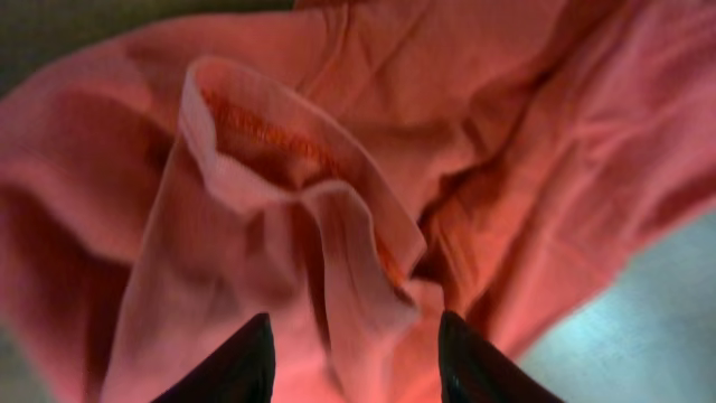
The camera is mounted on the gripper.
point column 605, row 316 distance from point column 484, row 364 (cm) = 20.4
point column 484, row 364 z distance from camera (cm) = 6.6
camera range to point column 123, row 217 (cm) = 15.2
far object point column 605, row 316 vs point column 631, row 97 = point column 605, row 316
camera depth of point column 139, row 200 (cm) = 15.3
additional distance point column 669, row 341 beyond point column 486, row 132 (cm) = 4.2
